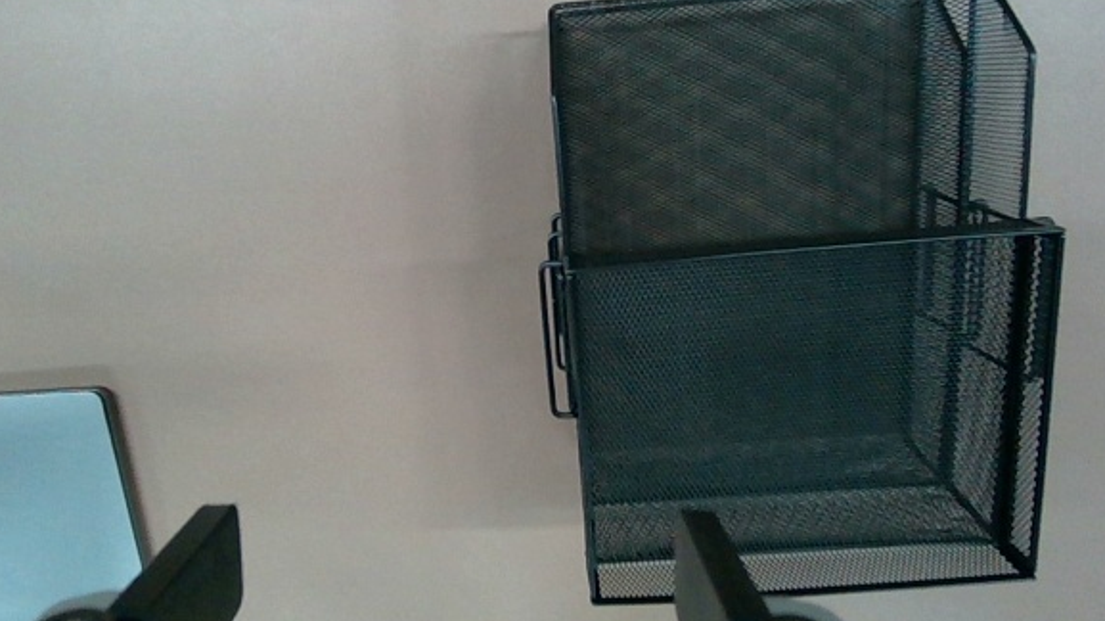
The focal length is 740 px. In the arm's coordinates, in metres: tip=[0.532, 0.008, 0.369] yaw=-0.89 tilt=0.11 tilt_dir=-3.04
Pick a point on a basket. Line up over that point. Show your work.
Basket: at (801, 275)
Where the gripper would land: (524, 233)
Offset right in the picture ≈ 0.195 m
Offset up in the picture ≈ -0.029 m
Picture right, in the arm's axes = (cos(yaw), sin(yaw)) = (cos(-0.89), sin(-0.89)) = (0.629, -0.777)
Picture up, in the arm's axes = (-sin(yaw), cos(yaw)) = (0.777, 0.629)
Move = offset right × picture right + offset up × picture up = 0.195 × (0.629, -0.777) + (-0.029) × (0.777, 0.629) = (0.100, -0.170) m
Goal = tip + move = (0.532, 0.008) + (0.100, -0.170) = (0.632, -0.162) m
Length of the move = √(0.100² + (-0.170)²) = 0.197 m
Already lined up (within 0.02 m)? 0.197 ≥ 0.02, so no
